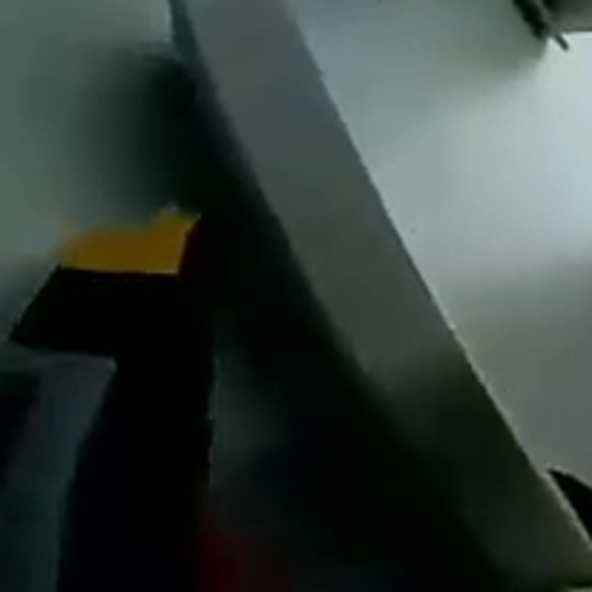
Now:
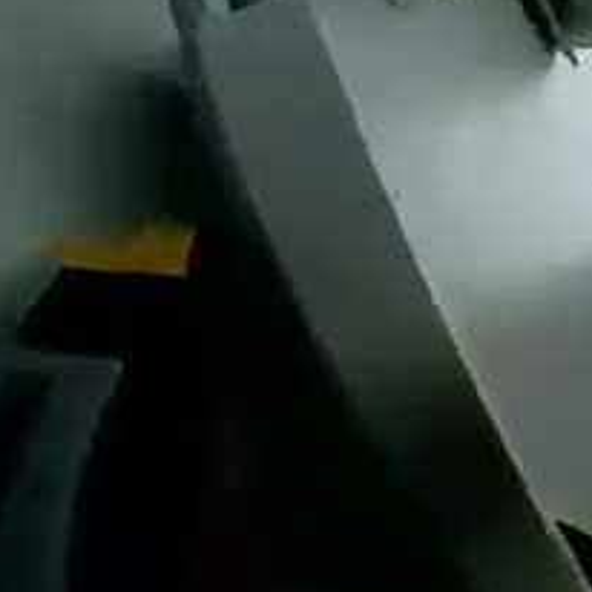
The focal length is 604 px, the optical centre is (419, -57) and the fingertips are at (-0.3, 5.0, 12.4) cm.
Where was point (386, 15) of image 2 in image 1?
[365, 6]
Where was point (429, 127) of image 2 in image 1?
[420, 118]
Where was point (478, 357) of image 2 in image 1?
[483, 355]
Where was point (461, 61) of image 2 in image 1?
[445, 51]
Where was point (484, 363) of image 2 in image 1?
[489, 360]
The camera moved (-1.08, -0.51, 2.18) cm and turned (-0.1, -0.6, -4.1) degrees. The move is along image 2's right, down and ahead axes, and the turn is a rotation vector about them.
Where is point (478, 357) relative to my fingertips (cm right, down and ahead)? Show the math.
In image 1: (483, 355)
Lens distortion: too large to triangulate
Depth by eye ≈ 21.4 cm
Right of the camera ≈ 2.5 cm
Down from the camera ≈ 17.8 cm
From the fingertips = (right, down, depth) − fingertips = (2.5, 17.8, 21.4) − (-0.3, 5.0, 12.4) = (2.8, 12.8, 9.0) cm
Between the fingers? no
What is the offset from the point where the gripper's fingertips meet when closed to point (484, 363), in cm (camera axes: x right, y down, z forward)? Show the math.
In image 1: (489, 360)
Lens distortion: too large to triangulate
Depth by eye ≈ 21.6 cm
Right of the camera ≈ 2.8 cm
Down from the camera ≈ 18.3 cm
From the fingertips = (right, down, depth) − fingertips = (2.8, 18.3, 21.6) − (-0.3, 5.0, 12.4) = (3.1, 13.3, 9.2) cm
Between the fingers? no
